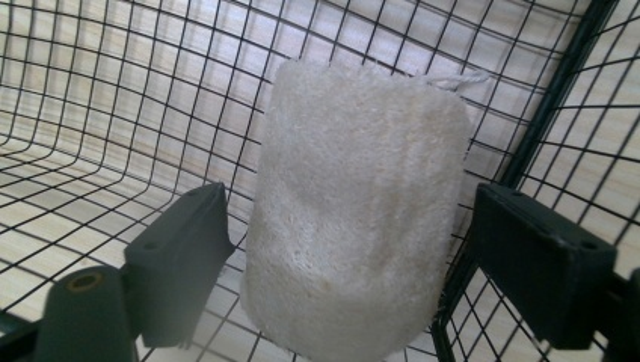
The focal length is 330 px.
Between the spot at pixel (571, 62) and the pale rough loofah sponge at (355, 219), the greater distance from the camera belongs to the spot at pixel (571, 62).
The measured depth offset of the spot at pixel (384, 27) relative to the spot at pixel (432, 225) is 3.9 centimetres.
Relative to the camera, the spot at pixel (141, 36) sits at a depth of 14.5 centimetres.
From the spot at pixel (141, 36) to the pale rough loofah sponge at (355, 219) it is 13.1 centimetres.
